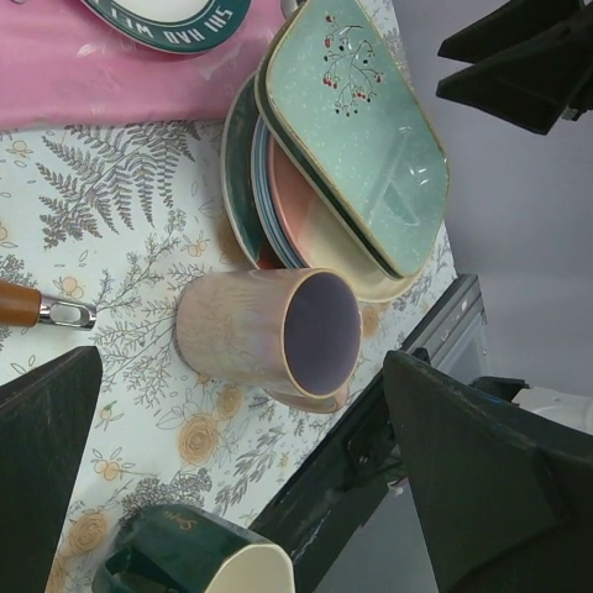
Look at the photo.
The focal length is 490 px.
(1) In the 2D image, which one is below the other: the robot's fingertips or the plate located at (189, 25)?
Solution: The robot's fingertips.
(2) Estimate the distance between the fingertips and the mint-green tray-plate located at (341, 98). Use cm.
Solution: 29.1 centimetres.
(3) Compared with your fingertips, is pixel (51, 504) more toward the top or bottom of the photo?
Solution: Bottom.
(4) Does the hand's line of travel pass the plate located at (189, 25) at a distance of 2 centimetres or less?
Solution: No.
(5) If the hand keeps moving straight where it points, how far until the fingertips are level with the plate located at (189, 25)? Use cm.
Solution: 31.1 centimetres.
